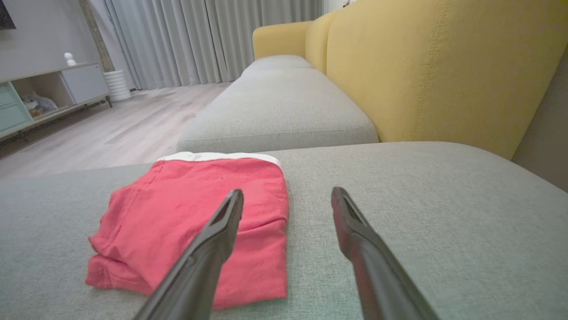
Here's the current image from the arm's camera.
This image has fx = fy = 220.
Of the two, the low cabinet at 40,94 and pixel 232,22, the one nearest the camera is the low cabinet at 40,94.
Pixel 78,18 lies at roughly 239 centimeters from the camera.
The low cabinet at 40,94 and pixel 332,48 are 269 centimeters apart.
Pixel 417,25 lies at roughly 43 centimeters from the camera.
